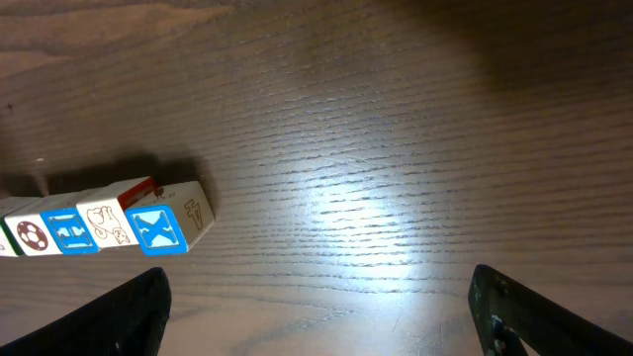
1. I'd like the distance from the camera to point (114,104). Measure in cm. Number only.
17.8
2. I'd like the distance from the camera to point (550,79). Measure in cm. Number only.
13.0
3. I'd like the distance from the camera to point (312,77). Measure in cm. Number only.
15.0
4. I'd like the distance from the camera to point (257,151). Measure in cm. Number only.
17.1
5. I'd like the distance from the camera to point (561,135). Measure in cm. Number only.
13.8
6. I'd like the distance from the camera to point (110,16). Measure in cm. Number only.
15.9
